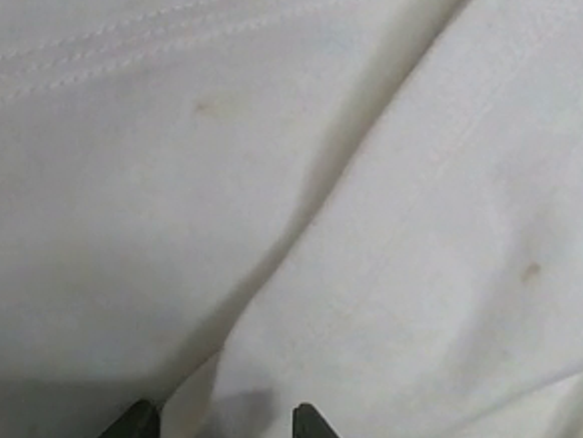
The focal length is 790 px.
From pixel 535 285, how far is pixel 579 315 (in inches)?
0.52

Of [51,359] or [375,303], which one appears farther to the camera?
[375,303]

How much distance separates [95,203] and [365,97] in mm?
60

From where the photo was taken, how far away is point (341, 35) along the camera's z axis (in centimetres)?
15.8

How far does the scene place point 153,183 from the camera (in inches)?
5.52

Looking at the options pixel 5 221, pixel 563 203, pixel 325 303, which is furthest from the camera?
pixel 563 203

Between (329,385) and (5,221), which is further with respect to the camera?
(329,385)

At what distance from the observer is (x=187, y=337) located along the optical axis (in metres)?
0.15

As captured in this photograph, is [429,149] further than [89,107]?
Yes

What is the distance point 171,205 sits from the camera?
0.14 metres

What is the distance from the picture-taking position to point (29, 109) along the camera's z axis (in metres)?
0.13

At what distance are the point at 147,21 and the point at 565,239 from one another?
0.335 feet

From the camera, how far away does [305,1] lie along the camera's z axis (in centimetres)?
15.3

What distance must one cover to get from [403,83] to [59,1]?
69mm

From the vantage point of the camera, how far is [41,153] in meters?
0.13

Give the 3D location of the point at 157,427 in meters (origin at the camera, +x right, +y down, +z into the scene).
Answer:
(-0.024, 0.037, 0.136)

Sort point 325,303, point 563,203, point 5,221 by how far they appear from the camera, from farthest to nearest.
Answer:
1. point 563,203
2. point 325,303
3. point 5,221

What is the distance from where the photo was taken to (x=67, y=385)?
13.7 cm

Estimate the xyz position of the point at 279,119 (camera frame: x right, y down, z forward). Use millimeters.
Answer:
(-2, -19, 153)

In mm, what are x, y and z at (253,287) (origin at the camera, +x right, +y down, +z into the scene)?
(-8, 14, 155)

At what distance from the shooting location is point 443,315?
0.17 metres

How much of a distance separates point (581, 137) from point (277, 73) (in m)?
0.07

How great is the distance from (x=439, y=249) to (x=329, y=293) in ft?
0.09
